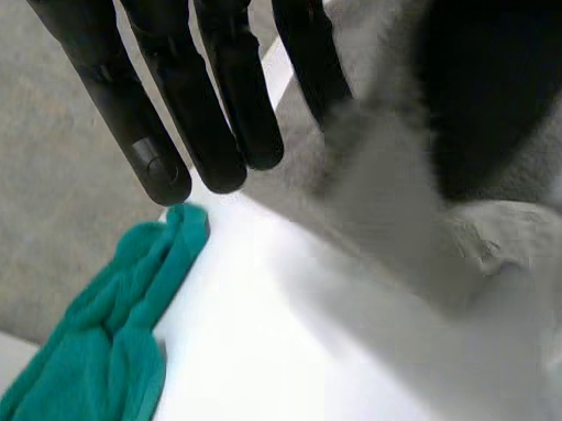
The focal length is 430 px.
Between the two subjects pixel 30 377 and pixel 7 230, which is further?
pixel 7 230

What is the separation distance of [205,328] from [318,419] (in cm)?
13.1

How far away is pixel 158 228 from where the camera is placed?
1.501 feet

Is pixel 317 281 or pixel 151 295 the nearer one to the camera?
pixel 317 281

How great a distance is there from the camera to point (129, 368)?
316 millimetres

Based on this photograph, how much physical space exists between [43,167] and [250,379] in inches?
18.51

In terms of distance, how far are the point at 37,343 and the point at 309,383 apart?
552 mm

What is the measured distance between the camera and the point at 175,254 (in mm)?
376

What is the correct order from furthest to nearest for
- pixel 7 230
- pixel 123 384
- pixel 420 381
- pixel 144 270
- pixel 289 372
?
1. pixel 7 230
2. pixel 144 270
3. pixel 123 384
4. pixel 289 372
5. pixel 420 381

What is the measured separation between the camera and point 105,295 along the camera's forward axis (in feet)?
1.233

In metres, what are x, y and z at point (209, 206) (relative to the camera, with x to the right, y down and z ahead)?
(-0.071, -0.004, 0.430)

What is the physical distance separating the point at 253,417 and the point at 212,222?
0.210 metres

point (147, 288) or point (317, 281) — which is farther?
point (147, 288)

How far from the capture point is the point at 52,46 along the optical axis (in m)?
0.541

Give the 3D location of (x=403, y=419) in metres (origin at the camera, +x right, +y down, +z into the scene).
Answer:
(0.045, 0.077, 0.158)

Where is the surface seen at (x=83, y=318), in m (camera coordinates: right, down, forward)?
(-0.172, 0.094, 0.378)

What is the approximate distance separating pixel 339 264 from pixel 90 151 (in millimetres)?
472

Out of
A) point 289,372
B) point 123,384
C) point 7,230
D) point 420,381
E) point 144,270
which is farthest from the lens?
point 7,230

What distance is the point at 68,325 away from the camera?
391 millimetres

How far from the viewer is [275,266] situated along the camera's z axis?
0.266m

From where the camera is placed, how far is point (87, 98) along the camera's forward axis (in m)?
0.568

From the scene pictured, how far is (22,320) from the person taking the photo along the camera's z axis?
23.45 inches

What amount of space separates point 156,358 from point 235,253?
0.093m
